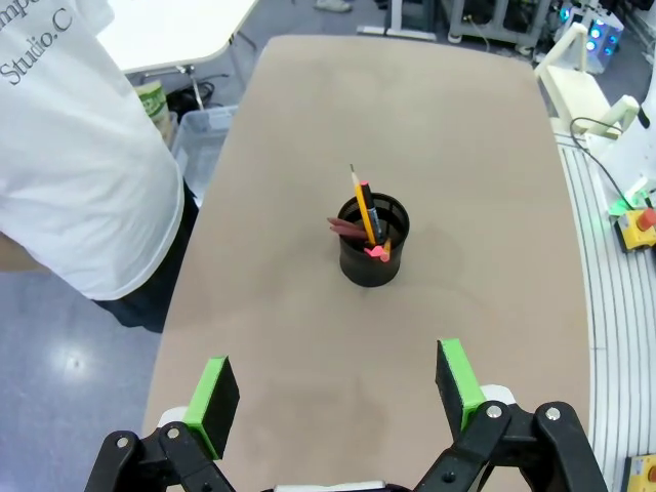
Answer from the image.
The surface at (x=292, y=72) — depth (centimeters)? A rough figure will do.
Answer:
Around 68 centimeters
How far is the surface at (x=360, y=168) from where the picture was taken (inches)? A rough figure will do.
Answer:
Around 22 inches
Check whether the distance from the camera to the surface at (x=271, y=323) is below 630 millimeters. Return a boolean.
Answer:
True
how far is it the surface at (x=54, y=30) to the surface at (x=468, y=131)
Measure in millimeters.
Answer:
Around 648 millimeters
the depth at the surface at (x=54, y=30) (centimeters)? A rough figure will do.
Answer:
Around 30 centimeters
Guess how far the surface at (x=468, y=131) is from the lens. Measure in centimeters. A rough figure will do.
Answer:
Around 59 centimeters
